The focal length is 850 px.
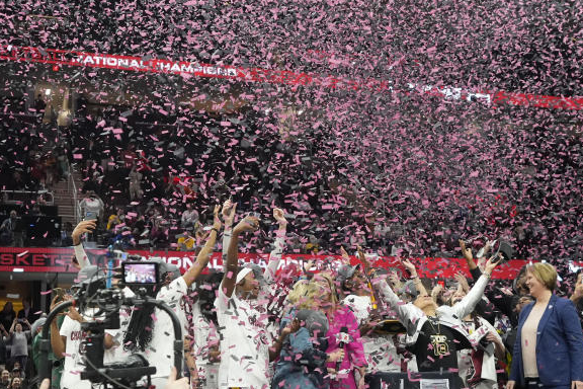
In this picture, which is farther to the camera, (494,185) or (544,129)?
(544,129)

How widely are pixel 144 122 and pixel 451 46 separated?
25.0 feet

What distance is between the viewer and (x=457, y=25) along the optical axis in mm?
16986

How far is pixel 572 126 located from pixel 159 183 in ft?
34.5

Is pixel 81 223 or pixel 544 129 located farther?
pixel 544 129

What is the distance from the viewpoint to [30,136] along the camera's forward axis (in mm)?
18515

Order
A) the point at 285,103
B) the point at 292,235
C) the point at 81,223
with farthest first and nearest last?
the point at 285,103
the point at 292,235
the point at 81,223

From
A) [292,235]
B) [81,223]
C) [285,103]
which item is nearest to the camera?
[81,223]

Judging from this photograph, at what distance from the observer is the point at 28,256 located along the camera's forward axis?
17004mm

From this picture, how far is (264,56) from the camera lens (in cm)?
1861

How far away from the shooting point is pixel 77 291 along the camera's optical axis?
4.08m

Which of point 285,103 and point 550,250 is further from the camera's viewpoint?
point 285,103

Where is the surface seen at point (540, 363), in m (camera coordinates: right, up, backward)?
(1.76, -1.19, -5.95)

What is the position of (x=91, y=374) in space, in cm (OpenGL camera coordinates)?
(-79, -71, -341)

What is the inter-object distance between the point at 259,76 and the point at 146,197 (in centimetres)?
363

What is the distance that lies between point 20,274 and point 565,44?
1306cm

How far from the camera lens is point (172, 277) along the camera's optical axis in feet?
18.9

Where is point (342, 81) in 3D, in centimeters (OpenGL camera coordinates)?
(102, 224, -1686)

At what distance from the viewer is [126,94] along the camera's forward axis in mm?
22574

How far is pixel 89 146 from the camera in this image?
1891 centimetres

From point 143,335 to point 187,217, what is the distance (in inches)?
460

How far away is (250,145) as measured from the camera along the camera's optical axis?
60.8 feet

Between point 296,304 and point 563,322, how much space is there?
74.9 inches
